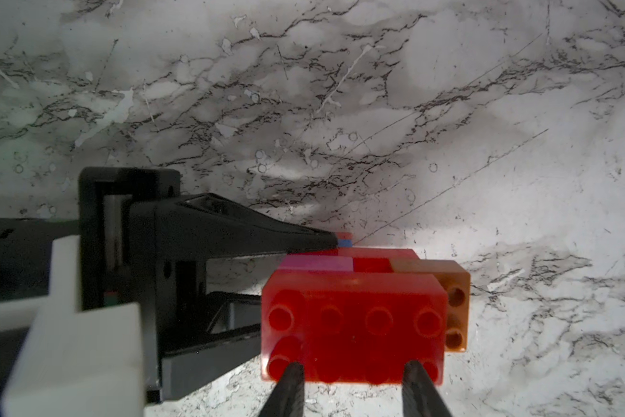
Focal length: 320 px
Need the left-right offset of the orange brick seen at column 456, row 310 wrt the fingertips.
right by 0.039 metres
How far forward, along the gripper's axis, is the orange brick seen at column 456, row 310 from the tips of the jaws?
0.034 metres
